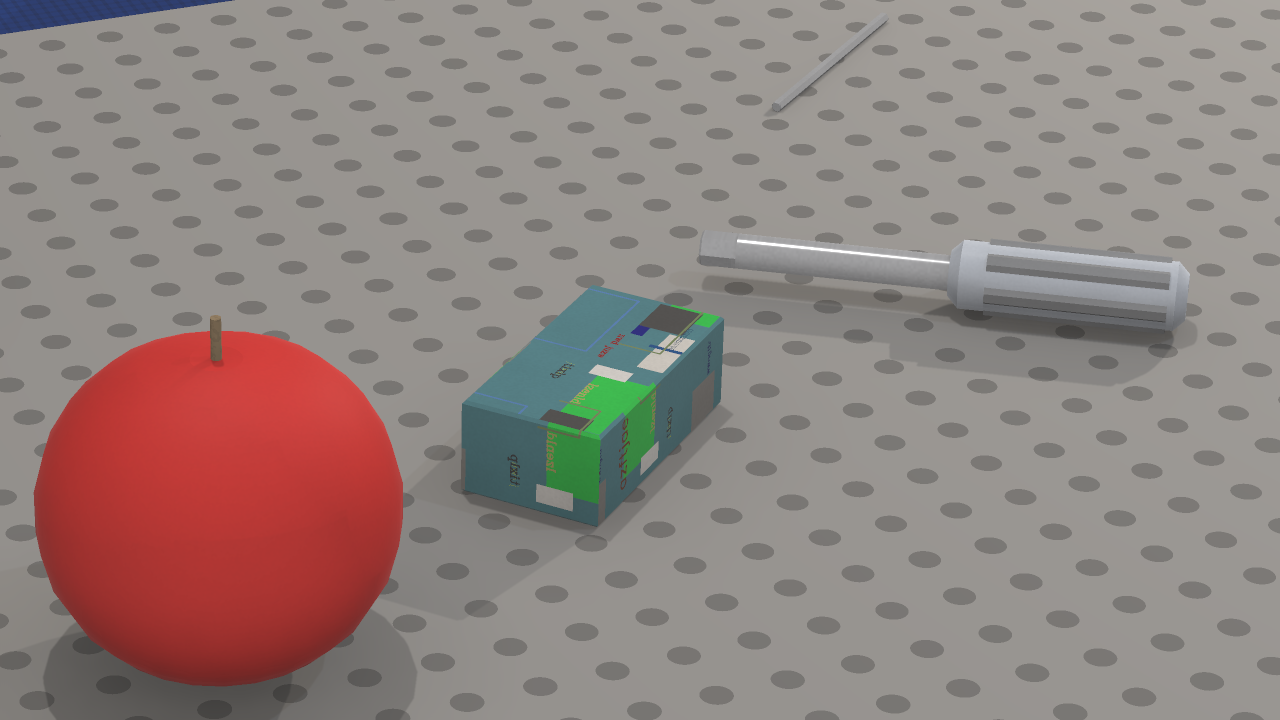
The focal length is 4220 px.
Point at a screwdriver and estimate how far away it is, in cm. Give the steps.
Location: (988, 276)
Opposite edges: (699, 247), (1187, 297)
Span in pixels = √((1187 - 699)² + (297 - 247)²) = 491 px
True span ≈ 13.0 cm
Distance = focal length · true span / span in pixels = 4220 · 13.0 / 491 = 111.7 cm
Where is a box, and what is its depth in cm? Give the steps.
Location: (591, 405)
Opposite edges: (530, 341), (655, 466)
Span in pixels = √((655 - 530)² + (466 - 341)²) = 177 px
True span ≈ 4.4 cm
Distance = focal length · true span / span in pixels = 4220 · 4.4 / 177 = 104.9 cm
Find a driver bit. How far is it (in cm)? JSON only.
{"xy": [829, 62], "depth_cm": 126.0}
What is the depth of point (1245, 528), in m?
1.032
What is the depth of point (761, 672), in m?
0.968
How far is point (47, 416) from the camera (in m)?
1.063
